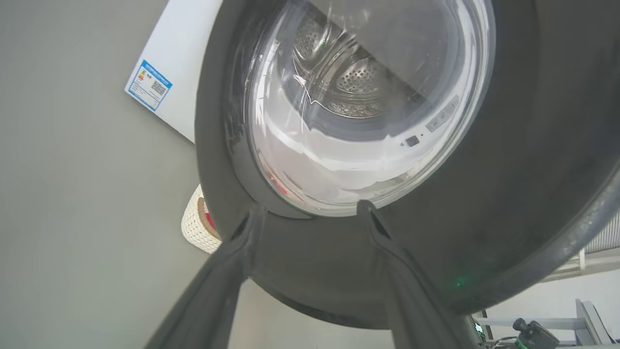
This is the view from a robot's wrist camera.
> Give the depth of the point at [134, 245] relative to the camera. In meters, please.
Approximately 0.461 meters.
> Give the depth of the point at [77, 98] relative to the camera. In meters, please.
Approximately 0.469 meters.
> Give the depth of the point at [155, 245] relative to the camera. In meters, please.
Approximately 0.494 meters.
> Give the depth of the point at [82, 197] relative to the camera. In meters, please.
Approximately 0.418 meters.
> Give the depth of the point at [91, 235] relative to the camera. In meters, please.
Approximately 0.409 meters.
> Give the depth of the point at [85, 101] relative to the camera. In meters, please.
Approximately 0.480 meters.
